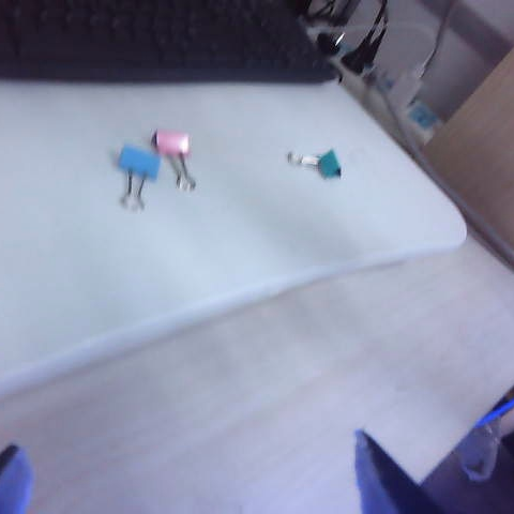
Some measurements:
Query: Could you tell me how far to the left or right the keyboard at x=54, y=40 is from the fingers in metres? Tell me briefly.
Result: About 0.120 m left, I think.
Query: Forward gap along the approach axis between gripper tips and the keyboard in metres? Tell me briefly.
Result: Still 0.303 m.
